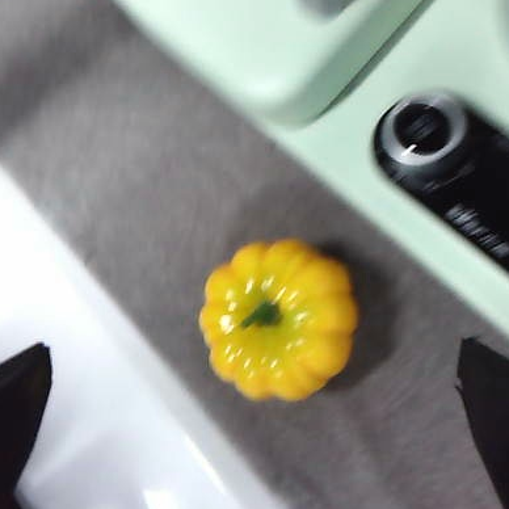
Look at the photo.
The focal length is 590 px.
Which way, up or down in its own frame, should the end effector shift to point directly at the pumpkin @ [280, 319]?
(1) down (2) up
(1) down
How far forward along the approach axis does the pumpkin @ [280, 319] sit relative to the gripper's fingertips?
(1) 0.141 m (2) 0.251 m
(1) 0.141 m
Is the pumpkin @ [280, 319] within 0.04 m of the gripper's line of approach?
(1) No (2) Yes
(1) No
